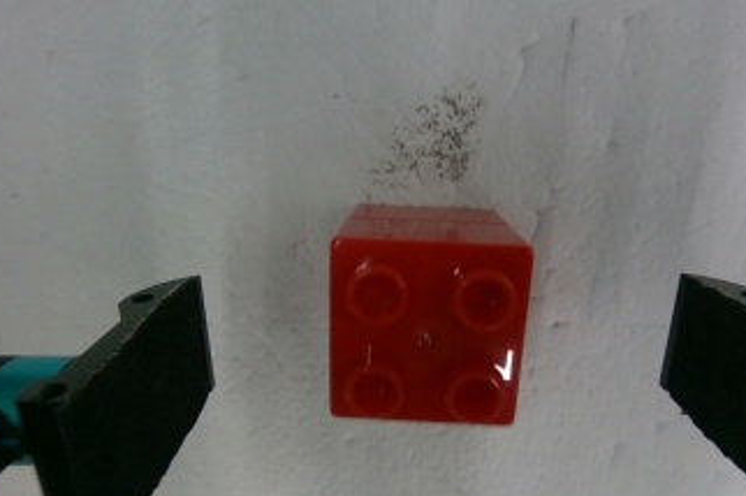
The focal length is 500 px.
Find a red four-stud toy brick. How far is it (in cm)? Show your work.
Position in the image: (429, 314)
Edge pixels: (329, 309), (525, 319)
Size in pixels = √((525 − 329)² + (319 − 309)²) = 196 px
Real size ≈ 3.0 cm
Distance from the camera = focal length × real size / size in pixels = 500 × 3.0 / 196 = 7.7 cm
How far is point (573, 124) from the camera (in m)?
0.11
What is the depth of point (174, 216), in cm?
11.8
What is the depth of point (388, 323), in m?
0.08
